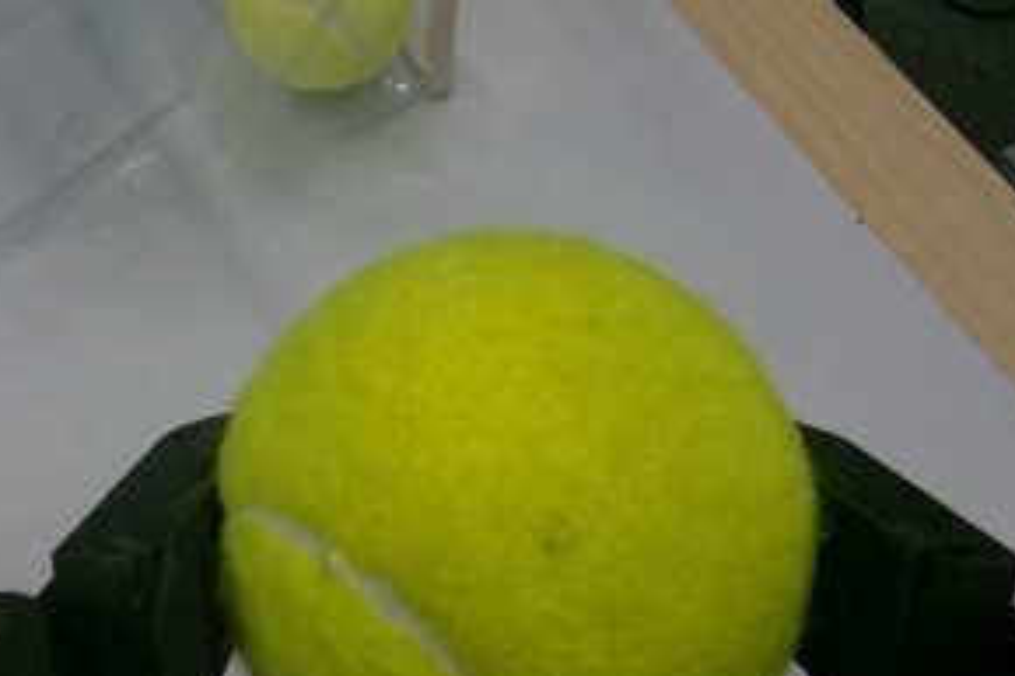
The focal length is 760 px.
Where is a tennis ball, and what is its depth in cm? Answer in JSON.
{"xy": [323, 43], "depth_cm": 25.5}
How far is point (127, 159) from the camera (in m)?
0.289
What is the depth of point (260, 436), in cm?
7.8
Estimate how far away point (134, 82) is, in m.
0.302
